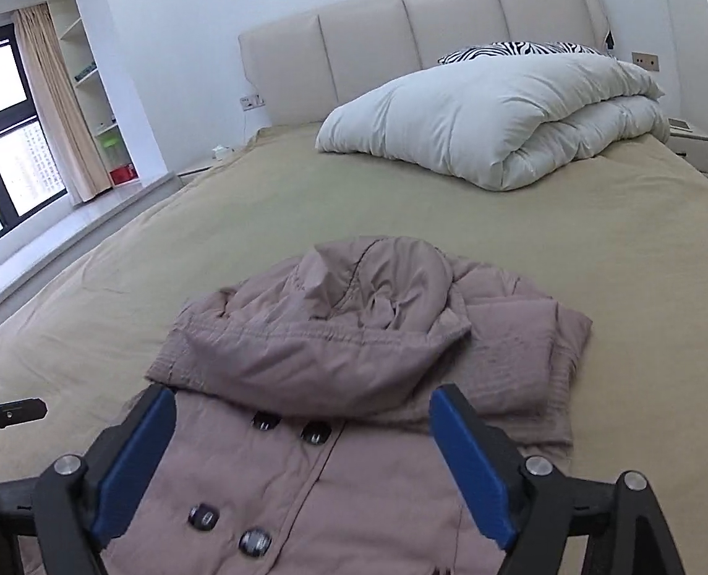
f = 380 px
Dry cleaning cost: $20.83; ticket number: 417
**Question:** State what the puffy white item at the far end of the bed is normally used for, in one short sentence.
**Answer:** It is used to keep a person warm while sleeping.

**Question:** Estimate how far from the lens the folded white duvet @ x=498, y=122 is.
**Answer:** 660mm

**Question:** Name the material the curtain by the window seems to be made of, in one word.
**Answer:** Fabric

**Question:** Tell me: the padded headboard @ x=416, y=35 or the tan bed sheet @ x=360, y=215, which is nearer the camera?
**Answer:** the tan bed sheet

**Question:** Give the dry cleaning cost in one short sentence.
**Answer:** The dry cleaning cost is $20.83.

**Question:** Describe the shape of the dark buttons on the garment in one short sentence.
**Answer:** The buttons are round.

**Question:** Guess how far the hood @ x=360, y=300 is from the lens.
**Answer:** 416mm

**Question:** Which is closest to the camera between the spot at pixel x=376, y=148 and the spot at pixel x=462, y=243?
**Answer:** the spot at pixel x=462, y=243

